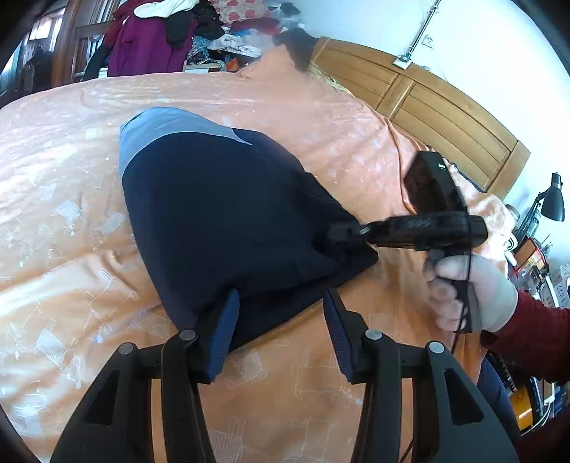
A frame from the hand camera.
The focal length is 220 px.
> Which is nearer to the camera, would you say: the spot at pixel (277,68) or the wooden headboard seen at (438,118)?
The wooden headboard seen at (438,118)
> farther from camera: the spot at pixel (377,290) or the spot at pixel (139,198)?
The spot at pixel (377,290)
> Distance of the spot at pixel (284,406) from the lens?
5 inches
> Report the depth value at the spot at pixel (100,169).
9 inches
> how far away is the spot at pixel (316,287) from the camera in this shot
8 inches
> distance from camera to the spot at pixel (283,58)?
40 inches
